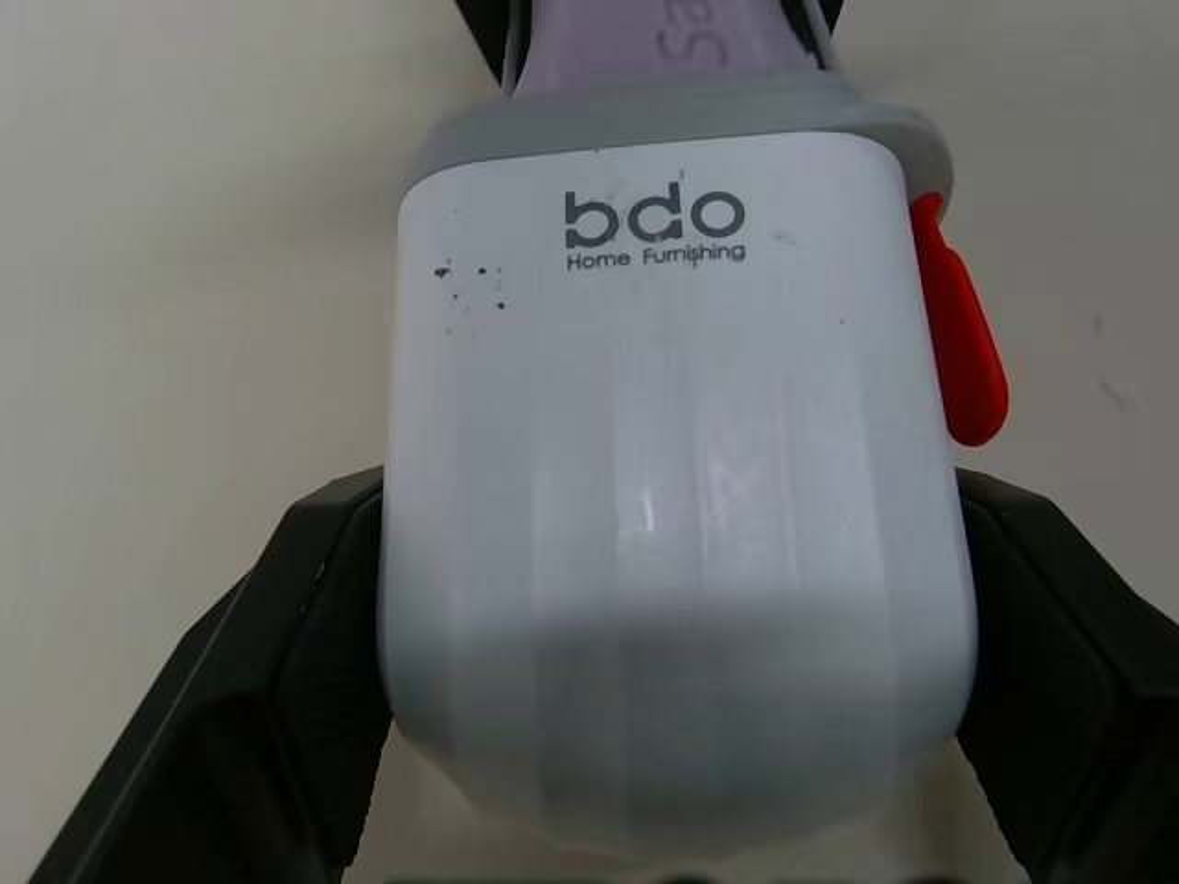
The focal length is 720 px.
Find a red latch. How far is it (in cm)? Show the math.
Position in the image: (957, 350)
Opposite edges: (939, 195), (984, 442)
Span in pixels = √((984 - 939)² + (442 - 195)²) = 251 px
Real span ≈ 3.2 cm
Distance = focal length · real span / span in pixels = 720 · 3.2 / 251 = 9.2 cm
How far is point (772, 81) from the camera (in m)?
0.08
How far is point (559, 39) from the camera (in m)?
0.10
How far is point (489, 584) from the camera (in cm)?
6.6
